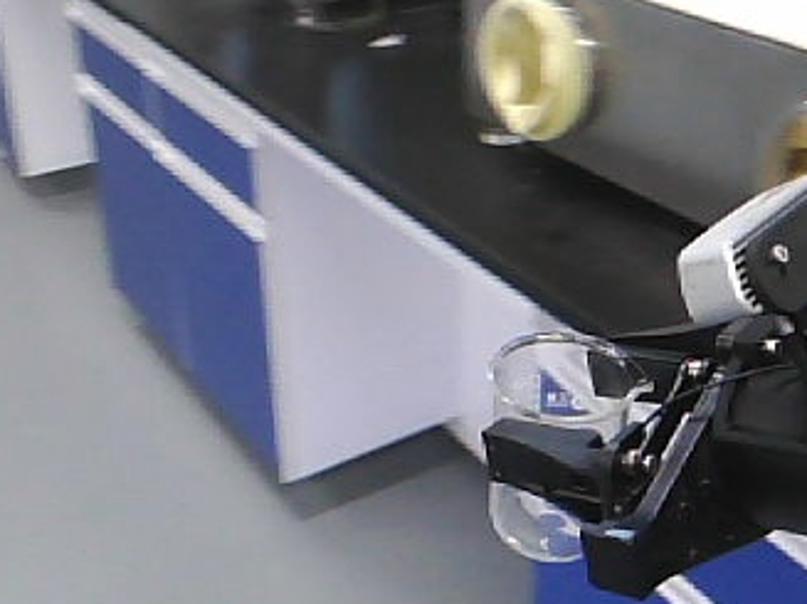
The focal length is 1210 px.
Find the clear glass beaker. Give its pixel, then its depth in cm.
(608, 378), 48.3 cm
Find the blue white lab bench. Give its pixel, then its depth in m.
(331, 210), 1.818 m
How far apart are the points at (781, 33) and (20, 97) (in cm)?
246.2
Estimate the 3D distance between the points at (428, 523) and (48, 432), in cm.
79.1
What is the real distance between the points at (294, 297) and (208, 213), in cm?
18.7
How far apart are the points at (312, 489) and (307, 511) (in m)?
0.06
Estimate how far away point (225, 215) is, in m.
1.82
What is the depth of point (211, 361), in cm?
203.3
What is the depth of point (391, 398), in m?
2.03
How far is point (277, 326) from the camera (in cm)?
184.2
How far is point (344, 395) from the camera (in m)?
1.96
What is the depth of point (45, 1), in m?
2.85
